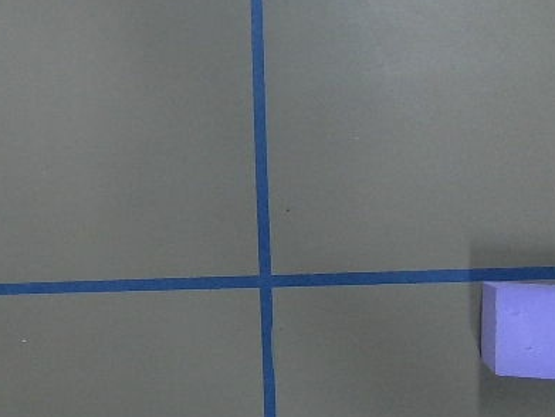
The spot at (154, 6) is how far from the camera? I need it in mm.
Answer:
The camera is 561 millimetres from the spot at (154, 6).
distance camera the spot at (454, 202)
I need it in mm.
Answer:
It's roughly 518 millimetres from the lens.
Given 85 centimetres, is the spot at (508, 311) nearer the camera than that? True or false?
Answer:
true
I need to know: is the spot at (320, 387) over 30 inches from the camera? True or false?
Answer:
false
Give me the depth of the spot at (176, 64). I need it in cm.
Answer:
It's 55.6 centimetres away.
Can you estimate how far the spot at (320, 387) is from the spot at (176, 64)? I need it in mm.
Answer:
The distance is about 293 millimetres.
